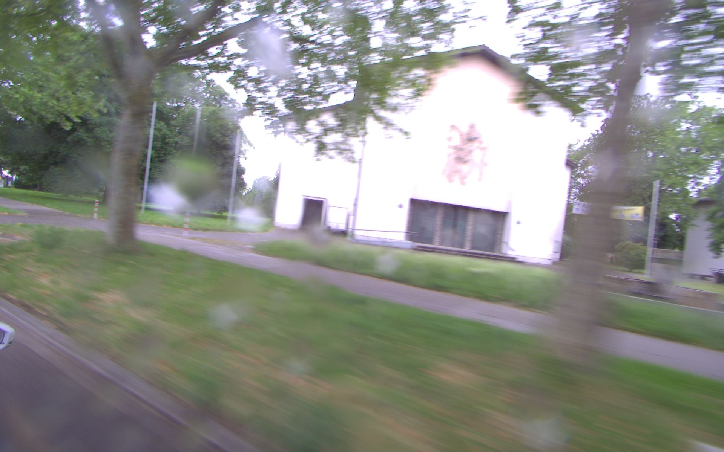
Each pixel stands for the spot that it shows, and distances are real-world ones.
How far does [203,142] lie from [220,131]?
1707mm

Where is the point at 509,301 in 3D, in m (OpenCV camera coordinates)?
(3.41, 1.48, 8.69)

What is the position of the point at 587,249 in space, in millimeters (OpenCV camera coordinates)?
(2101, 125, 3488)

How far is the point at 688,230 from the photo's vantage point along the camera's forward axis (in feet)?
136

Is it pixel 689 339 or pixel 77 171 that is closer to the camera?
pixel 689 339

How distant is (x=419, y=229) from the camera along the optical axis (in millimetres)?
28272

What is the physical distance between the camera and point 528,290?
9.49 meters

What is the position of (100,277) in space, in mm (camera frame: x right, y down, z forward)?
(-4472, 676, 6312)

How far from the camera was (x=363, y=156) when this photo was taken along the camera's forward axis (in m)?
26.8

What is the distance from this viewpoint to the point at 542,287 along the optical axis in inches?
381

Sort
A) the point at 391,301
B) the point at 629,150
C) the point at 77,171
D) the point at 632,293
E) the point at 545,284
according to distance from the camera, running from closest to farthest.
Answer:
1. the point at 629,150
2. the point at 391,301
3. the point at 545,284
4. the point at 632,293
5. the point at 77,171

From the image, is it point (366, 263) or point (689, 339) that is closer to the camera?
point (689, 339)

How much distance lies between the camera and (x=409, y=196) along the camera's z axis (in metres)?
27.2

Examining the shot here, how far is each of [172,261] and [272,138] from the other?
8493 mm

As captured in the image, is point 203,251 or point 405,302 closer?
point 405,302

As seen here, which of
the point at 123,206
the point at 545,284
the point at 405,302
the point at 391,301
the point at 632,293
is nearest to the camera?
the point at 391,301

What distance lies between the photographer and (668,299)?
10.2 metres

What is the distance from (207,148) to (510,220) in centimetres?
2529

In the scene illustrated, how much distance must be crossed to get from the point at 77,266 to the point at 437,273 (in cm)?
813

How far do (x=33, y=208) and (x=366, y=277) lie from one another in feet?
70.2

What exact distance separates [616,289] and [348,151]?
10418 millimetres

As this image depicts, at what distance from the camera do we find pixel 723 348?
6.53 metres

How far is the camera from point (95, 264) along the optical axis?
7038 millimetres
